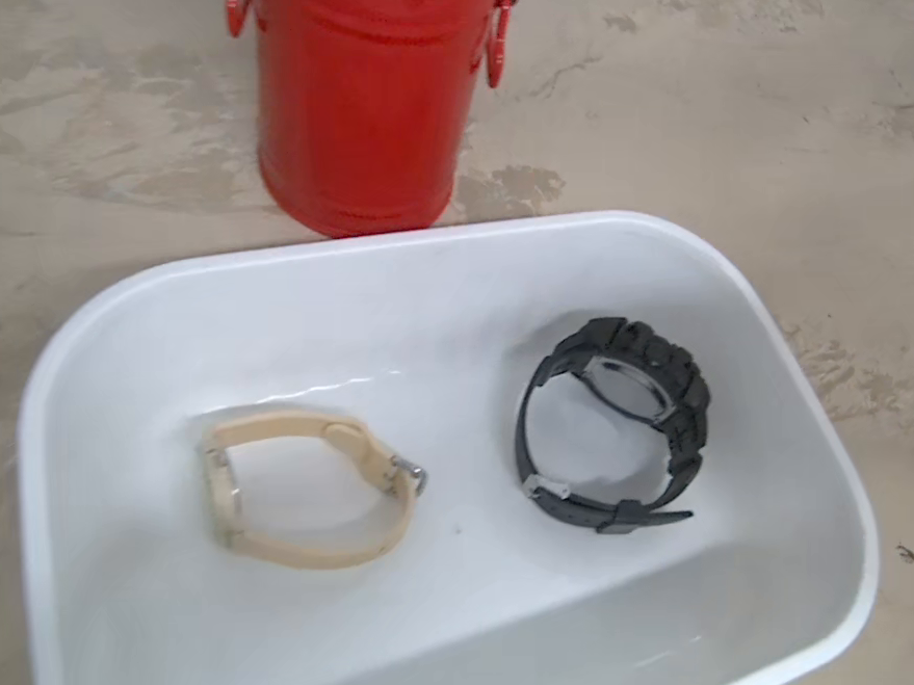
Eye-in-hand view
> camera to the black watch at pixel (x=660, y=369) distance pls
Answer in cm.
Somewhere near 26.5 cm.
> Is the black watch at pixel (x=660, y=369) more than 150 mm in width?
Nope.
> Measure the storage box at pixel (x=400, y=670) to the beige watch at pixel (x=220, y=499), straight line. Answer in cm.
roughly 7.9 cm
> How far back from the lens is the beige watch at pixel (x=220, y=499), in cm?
Roughly 23.0 cm from the viewpoint.
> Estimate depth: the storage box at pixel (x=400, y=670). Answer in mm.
The depth is 229 mm.
